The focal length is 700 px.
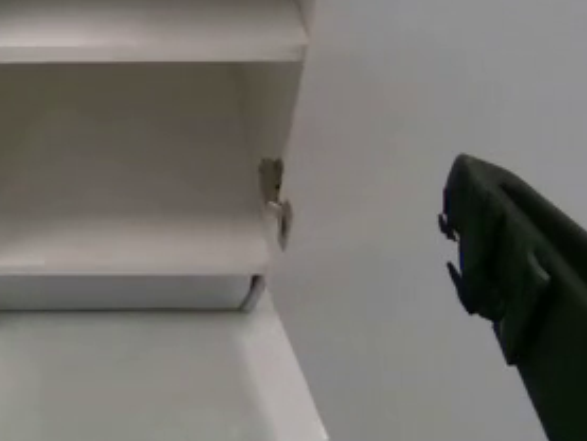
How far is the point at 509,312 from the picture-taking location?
0.366 feet

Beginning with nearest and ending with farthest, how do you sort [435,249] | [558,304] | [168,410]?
[558,304] → [435,249] → [168,410]

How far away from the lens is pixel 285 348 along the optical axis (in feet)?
2.80

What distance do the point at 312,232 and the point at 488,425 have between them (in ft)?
0.90

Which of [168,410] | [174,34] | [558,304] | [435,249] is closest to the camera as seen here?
[558,304]

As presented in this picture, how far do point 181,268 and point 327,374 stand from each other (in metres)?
0.21

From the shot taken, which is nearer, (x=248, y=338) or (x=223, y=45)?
(x=223, y=45)

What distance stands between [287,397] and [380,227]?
1.204ft

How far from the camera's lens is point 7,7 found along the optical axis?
0.60 m

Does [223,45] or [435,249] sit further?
[223,45]

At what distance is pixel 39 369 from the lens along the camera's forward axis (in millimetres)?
779

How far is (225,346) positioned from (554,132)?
58.1 centimetres

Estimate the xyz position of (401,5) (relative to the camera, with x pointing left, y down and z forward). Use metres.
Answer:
(-0.065, -0.134, 0.449)

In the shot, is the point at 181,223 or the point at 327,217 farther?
the point at 181,223

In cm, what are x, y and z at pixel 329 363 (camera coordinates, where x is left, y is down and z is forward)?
(-2.8, 12.6, 63.9)

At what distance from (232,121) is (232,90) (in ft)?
0.20

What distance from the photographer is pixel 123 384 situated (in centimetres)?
78.5

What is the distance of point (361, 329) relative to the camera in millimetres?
561

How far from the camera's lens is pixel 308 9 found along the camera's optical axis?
2.013ft

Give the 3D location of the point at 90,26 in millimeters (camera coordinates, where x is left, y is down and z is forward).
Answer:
(181, -174, 593)

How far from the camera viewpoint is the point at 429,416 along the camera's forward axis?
0.47 meters

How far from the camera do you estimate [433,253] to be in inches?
17.13

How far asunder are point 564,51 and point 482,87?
0.06m
